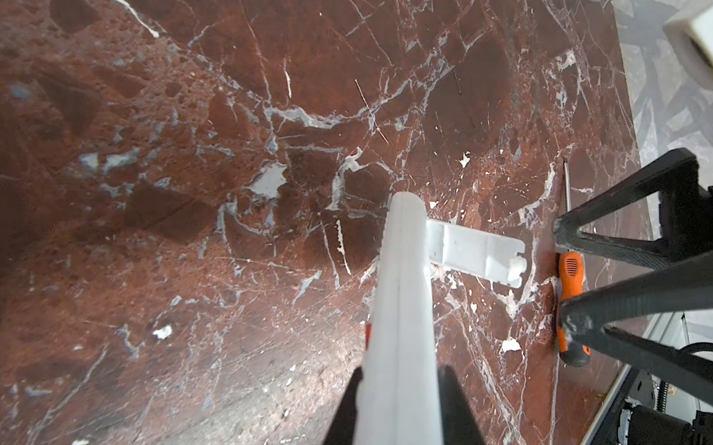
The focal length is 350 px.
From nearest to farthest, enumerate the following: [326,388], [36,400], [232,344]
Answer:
[36,400]
[232,344]
[326,388]

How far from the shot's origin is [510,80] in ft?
0.996

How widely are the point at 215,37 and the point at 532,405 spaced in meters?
0.363

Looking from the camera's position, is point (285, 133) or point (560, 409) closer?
point (285, 133)

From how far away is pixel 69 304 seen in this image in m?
0.153

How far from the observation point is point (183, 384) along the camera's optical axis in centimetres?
17.3

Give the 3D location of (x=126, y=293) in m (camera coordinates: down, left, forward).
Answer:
(0.026, 0.093, 0.162)

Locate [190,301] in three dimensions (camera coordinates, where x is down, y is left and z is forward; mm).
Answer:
(32, 74, 174)

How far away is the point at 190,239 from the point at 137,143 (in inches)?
1.76

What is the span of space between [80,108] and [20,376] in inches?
3.72

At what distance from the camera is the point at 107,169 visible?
0.158m

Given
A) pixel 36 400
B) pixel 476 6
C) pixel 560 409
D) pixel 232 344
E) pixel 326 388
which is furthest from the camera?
pixel 560 409

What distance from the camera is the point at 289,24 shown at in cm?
19.5

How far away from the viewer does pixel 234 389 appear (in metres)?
0.184

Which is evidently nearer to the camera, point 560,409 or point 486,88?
point 486,88

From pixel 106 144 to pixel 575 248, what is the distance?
24.1 cm

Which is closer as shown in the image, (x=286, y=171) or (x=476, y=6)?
(x=286, y=171)

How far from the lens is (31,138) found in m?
0.147

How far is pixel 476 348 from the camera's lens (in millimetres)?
274

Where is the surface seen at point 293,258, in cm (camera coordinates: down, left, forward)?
(1.7, 3.2, 19.7)

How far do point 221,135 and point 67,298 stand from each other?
0.084 meters

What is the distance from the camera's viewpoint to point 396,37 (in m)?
0.234

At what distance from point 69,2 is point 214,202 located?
92 mm
